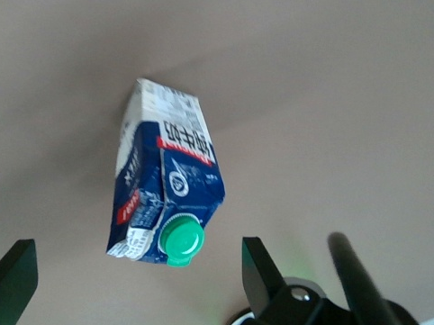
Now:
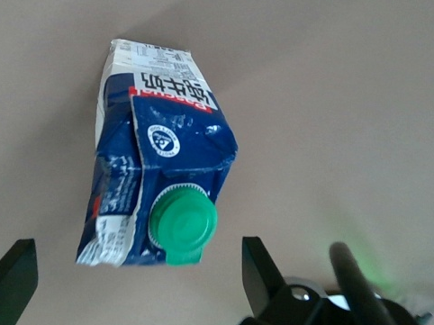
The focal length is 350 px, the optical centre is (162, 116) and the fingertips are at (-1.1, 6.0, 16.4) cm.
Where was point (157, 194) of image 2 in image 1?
[169, 218]
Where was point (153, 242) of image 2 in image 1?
[160, 249]
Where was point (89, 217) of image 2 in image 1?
[115, 222]
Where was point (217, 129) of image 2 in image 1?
[213, 178]
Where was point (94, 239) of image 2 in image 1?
[123, 241]
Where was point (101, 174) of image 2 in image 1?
[132, 196]
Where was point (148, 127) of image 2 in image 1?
[169, 173]
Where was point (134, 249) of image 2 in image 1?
[148, 252]
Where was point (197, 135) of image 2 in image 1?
[200, 182]
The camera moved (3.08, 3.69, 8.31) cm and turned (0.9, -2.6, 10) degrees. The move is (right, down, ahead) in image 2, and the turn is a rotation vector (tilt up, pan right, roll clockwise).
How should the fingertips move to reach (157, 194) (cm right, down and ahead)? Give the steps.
In image 1: (169, 218)
Lens distortion: small
Corrected for the turn = (169, 218) rotated by (-0.9, 2.6, -10) degrees = (203, 220)
Parallax in x = 203 - 157 = 46 px
Pixels from centre = 203 - 162 = 41 px
Depth = (focal length * move right - pixels from centre * move ahead) / parallax = (350 * 3.08 - 41 * 8.31) / 46 = (1078 - 340.71) / 46 = 737.29 / 46 = 16.0 cm
Right of the camera = (x - centre x) * depth / focal length = (157 - 162) * 16.0 / 350 = -0.2 cm
Down from the camera = (y - centre y) * depth / focal length = (194 - 116) * 16.0 / 350 = 3.6 cm
From the fingertips = (right, down, depth) - fingertips = (-0.2, 3.6, 16.0) - (-1.1, 6.0, 16.4) = (0.9, -2.4, -0.4) cm
If I closed now, would that point be between the fingertips? no
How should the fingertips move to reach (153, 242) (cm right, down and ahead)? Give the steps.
In image 1: (160, 249)
Lens distortion: small
Corrected for the turn = (160, 249) rotated by (-0.9, 2.6, -10) degrees = (200, 253)
Parallax in x = 200 - 153 = 47 px
Pixels from centre = 200 - 162 = 38 px
Depth = (focal length * move right - pixels from centre * move ahead) / parallax = (350 * 3.08 - 38 * 8.31) / 47 = (1078 - 315.78) / 47 = 762.22 / 47 = 16.2 cm
Right of the camera = (x - centre x) * depth / focal length = (153 - 162) * 16.2 / 350 = -0.4 cm
Down from the camera = (y - centre y) * depth / focal length = (242 - 116) * 16.2 / 350 = 5.8 cm
From the fingertips = (right, down, depth) - fingertips = (-0.4, 5.8, 16.2) - (-1.1, 6.0, 16.4) = (0.7, -0.2, -0.2) cm
If I closed now, would that point be between the fingertips? yes
